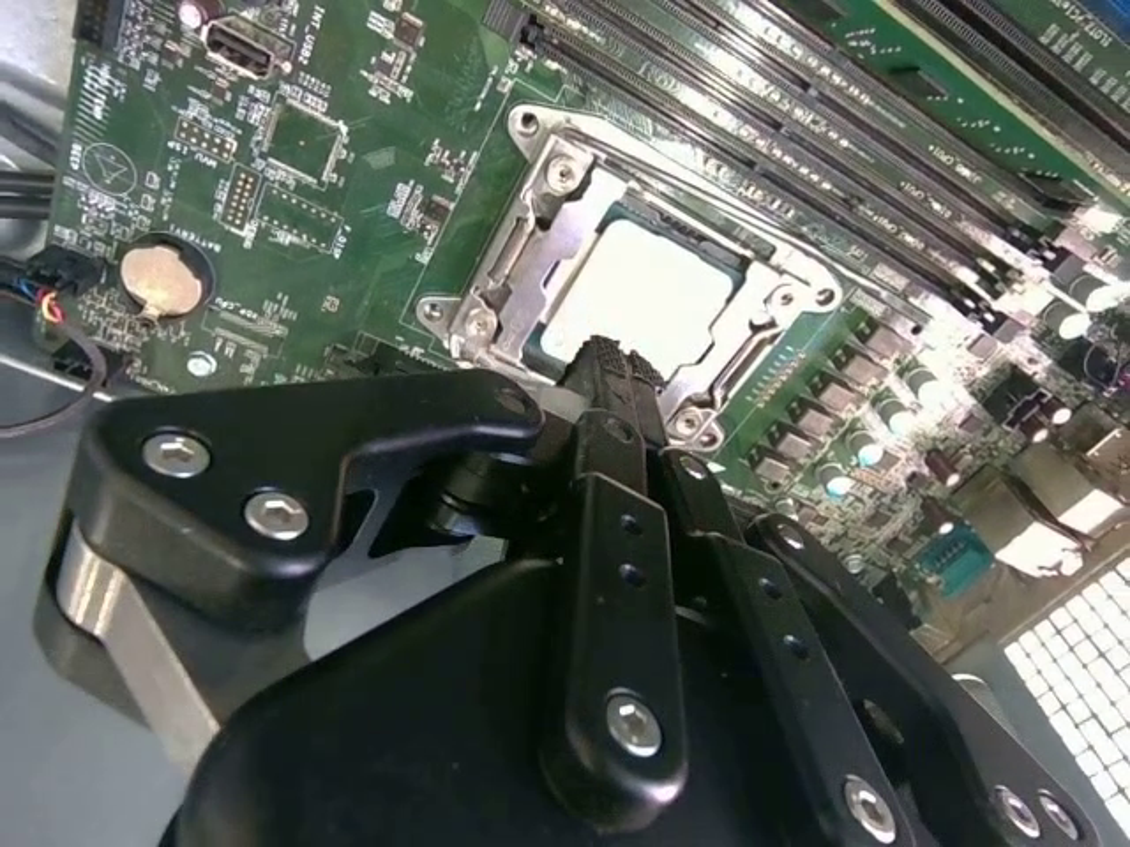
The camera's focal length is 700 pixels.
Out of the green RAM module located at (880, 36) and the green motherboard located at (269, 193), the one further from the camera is the green motherboard.
